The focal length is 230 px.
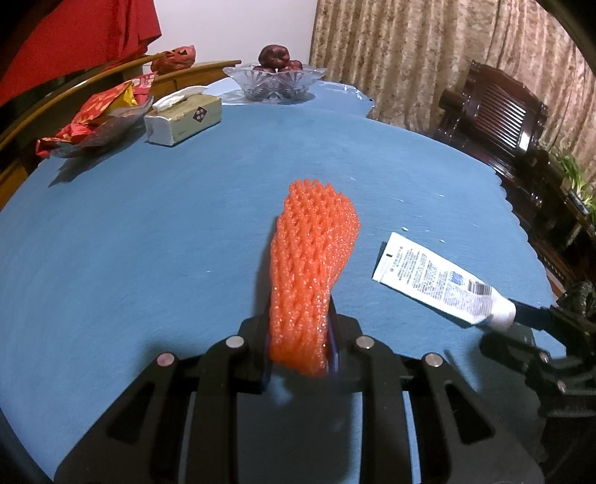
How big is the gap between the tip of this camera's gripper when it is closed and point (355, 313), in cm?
4.4

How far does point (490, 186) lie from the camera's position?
0.305m

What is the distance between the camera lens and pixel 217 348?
0.073 metres

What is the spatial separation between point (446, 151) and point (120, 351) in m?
0.532

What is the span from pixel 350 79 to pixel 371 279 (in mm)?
2318

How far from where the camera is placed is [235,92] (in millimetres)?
564

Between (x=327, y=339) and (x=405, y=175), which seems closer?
(x=327, y=339)

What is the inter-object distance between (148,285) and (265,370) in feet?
0.429

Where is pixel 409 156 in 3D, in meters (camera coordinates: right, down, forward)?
(0.174, -0.139, 0.317)

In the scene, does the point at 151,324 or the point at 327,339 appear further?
the point at 151,324

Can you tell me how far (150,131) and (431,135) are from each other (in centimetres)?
212.5

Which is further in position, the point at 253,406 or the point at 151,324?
the point at 151,324

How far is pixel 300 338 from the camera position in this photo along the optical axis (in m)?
0.083

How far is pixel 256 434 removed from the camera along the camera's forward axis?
0.304 feet

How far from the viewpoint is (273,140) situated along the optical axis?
1.029ft

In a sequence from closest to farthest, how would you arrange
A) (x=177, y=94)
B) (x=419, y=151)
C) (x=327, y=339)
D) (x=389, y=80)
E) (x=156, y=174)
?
(x=327, y=339) → (x=156, y=174) → (x=177, y=94) → (x=419, y=151) → (x=389, y=80)

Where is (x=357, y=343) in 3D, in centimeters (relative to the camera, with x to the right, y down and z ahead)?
(2.1, 3.7, 7.7)

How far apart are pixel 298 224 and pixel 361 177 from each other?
169 millimetres

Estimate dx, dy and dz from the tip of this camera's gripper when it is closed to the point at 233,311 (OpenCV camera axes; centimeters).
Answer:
(-4.4, 1.0, 1.3)

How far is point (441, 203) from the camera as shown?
9.68 inches

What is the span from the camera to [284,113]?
38.8cm

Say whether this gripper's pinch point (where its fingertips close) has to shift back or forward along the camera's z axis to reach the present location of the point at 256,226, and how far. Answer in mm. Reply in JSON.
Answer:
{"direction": "forward", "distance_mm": 66}

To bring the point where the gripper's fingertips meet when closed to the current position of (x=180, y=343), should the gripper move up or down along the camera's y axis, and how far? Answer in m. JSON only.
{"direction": "down", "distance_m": 0.029}

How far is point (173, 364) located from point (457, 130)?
4.783 feet

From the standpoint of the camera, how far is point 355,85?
1781 mm

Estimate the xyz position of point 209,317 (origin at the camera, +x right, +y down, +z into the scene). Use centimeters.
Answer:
(-6.0, 4.9, 13.9)

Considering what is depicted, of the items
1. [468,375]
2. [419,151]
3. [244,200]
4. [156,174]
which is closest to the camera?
[468,375]
